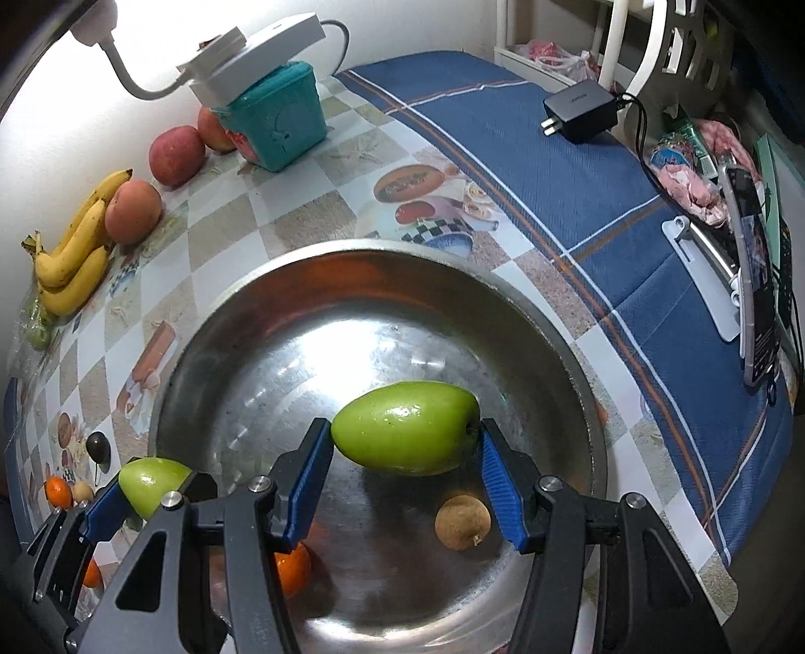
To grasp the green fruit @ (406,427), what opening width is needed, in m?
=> 0.033
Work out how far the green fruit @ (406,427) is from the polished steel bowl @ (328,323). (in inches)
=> 3.7
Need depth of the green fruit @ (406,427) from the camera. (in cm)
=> 9.8
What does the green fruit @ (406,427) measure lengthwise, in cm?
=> 5.4
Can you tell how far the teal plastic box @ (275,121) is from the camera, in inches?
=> 7.3
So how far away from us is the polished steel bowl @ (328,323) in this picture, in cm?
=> 17.2
